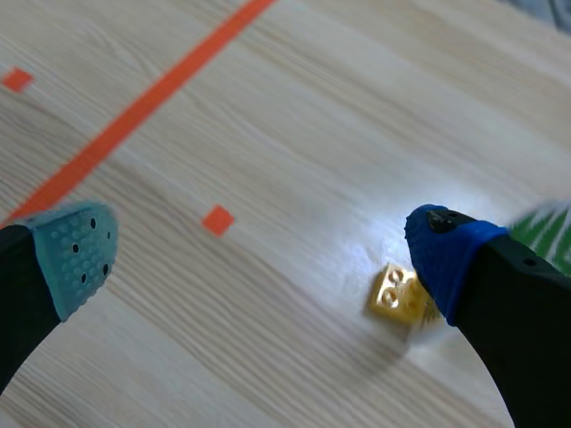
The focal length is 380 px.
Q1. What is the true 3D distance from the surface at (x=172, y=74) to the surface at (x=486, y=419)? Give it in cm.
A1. roughly 36.9 cm

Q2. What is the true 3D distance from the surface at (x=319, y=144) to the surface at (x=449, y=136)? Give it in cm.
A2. roughly 12.3 cm

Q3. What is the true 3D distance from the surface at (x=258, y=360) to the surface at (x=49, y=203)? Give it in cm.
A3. roughly 19.3 cm

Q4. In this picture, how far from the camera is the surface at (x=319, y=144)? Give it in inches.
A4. I'd say 12.7 in.

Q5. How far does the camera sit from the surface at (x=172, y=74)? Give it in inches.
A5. Roughly 13.2 in from the viewpoint.

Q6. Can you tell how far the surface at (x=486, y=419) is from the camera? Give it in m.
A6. Estimated at 0.254 m.

